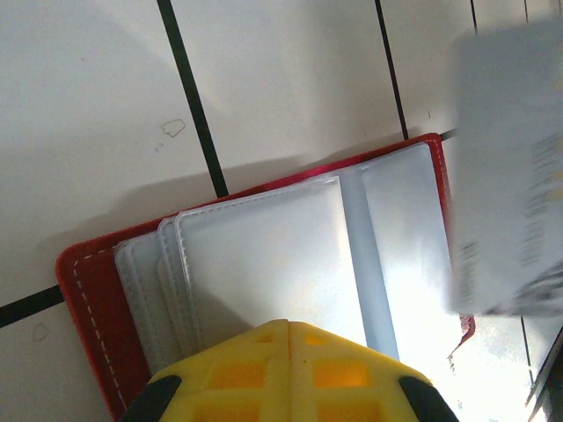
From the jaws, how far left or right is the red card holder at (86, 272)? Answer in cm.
4.3 to the left

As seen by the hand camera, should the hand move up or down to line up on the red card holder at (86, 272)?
up

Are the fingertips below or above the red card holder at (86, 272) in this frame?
below

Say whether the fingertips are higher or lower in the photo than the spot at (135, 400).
higher

